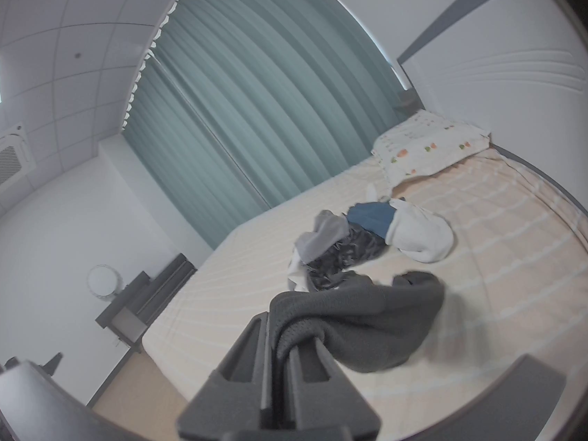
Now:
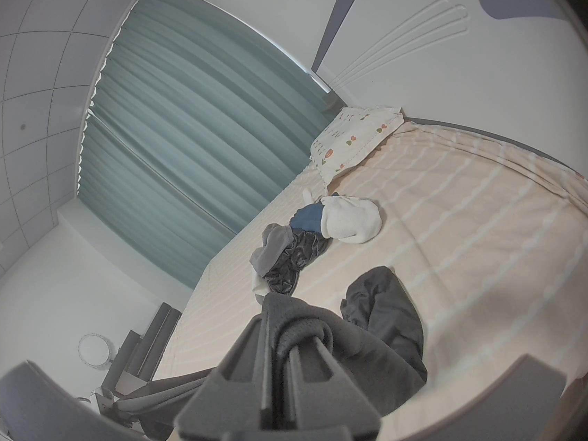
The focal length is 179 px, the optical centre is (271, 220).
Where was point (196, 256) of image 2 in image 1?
[224, 218]
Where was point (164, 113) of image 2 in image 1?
[227, 68]
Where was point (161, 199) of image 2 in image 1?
[205, 153]
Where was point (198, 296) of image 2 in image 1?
[218, 258]
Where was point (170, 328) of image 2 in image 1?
[180, 279]
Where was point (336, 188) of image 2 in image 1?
[402, 193]
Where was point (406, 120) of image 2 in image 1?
[491, 146]
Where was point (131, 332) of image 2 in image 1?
[143, 272]
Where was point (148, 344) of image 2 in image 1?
[155, 288]
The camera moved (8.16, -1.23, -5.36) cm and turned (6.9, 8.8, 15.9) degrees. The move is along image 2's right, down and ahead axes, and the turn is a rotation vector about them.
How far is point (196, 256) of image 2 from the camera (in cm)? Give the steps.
In image 1: (224, 218)
Lens distortion: small
With the camera's turn undone = (224, 218) rotated by (-6.9, -8.8, -15.9) degrees = (197, 258)
Shift in y = 258 - 256 = 2 px, too small to triangulate
Depth ~ 246.7 cm
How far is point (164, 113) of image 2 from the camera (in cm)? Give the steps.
In image 1: (227, 68)
Lens distortion: too large to triangulate
Depth ~ 146.3 cm
